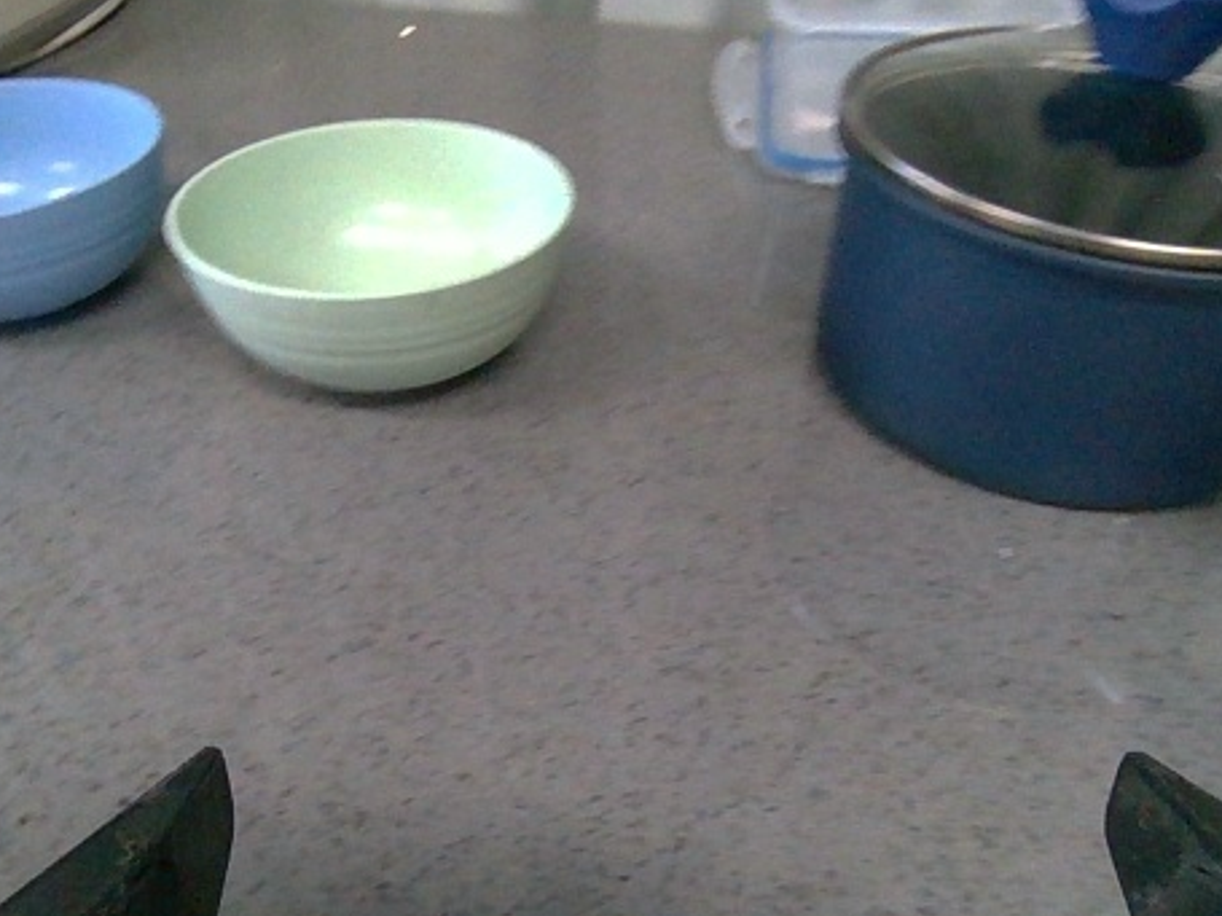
Question: is the green bowl thinner than 28 centimetres across
Return a boolean.
Answer: True

Question: How far off is the green bowl from whoever took this picture in centimetres?
Answer: The depth of the green bowl is 40.8 centimetres.

